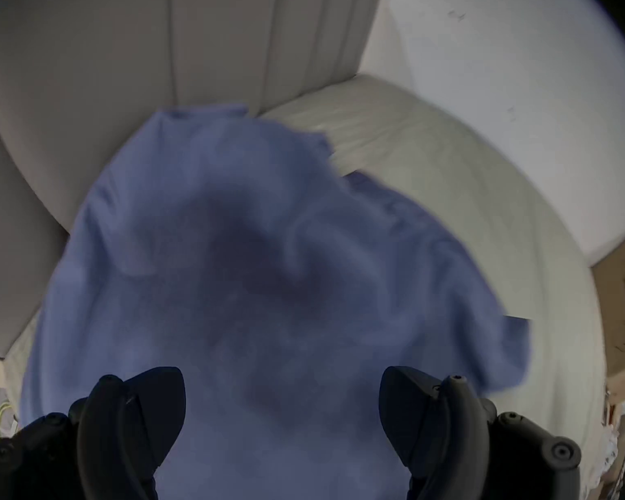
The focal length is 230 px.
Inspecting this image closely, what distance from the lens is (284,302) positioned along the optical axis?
0.155m

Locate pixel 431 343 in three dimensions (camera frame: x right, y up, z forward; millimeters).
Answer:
(101, -74, 167)

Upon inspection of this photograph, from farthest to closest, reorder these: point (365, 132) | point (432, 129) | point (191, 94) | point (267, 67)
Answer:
point (432, 129)
point (365, 132)
point (267, 67)
point (191, 94)

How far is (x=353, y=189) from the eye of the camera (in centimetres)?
24.5

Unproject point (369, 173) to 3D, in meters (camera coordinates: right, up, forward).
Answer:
(0.072, 0.095, 0.275)

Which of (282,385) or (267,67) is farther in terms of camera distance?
(267,67)

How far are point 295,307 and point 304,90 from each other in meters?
0.416

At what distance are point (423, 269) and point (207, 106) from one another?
27.5cm

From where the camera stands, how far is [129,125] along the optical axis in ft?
0.441

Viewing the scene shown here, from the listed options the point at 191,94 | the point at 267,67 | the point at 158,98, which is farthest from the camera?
the point at 267,67

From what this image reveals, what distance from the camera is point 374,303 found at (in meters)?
0.165

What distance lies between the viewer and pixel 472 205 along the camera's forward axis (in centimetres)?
31.0

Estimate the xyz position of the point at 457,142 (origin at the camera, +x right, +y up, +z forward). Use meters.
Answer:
(0.362, 0.268, 0.469)

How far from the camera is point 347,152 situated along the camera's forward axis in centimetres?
29.1

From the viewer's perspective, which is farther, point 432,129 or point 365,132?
point 432,129

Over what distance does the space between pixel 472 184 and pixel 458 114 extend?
1.906ft

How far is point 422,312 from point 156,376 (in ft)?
0.616

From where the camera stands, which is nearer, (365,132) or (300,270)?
(300,270)

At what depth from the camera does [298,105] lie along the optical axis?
35.0 centimetres

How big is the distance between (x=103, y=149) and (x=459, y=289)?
33.3 cm

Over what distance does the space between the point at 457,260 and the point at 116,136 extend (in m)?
0.330

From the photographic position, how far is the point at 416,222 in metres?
0.230

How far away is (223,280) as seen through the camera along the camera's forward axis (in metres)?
0.153
